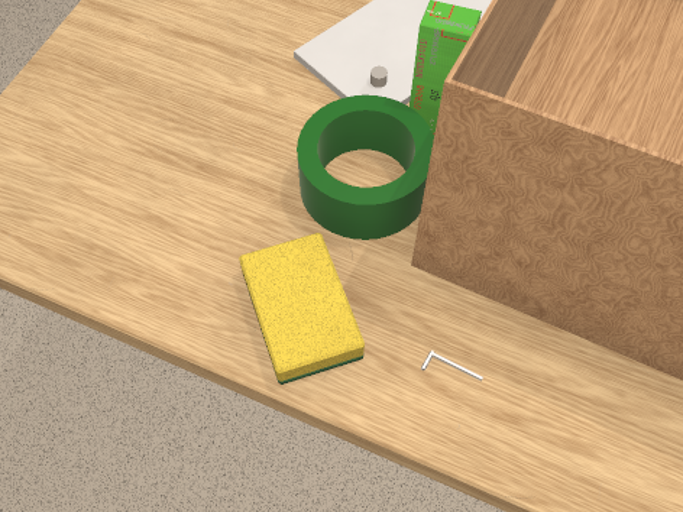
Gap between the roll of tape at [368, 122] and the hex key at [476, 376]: 105 mm
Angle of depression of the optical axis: 59°
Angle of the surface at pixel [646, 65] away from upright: 90°
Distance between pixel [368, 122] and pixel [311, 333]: 192 mm
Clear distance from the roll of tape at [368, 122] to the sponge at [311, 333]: 18 mm
